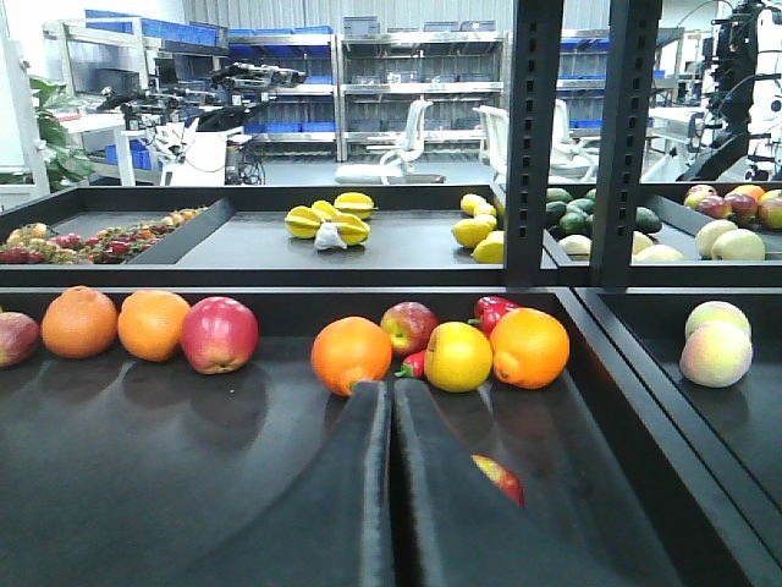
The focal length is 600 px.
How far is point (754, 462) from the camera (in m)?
0.59
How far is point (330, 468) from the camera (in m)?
0.08
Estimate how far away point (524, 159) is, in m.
0.83
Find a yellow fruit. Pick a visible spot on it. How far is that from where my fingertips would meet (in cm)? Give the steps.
Where the fingertips would meet: pixel (390, 426), depth ≈ 12.0 cm
Yellow fruit: pixel (302, 220), depth ≈ 137.6 cm
Forward = object depth − fingertip depth = 137.6 − 12.0 = 125.6 cm
Right of the fingertips ≈ -20.0 cm
Down from the fingertips ≈ -15.6 cm
Distance = √(forward² + right² + down²) = √(125.6² + (-20.0)² + (-15.6)²) = 128.1 cm
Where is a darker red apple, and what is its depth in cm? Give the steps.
Pixel: (221, 327)
Opposite edges: (182, 335), (258, 335)
Size in pixels = 258 − 182 = 76 px
Actual size ≈ 9.1 cm
Distance = focal length × actual size / size in pixels = 600 × 9.1 / 76 = 71.8 cm
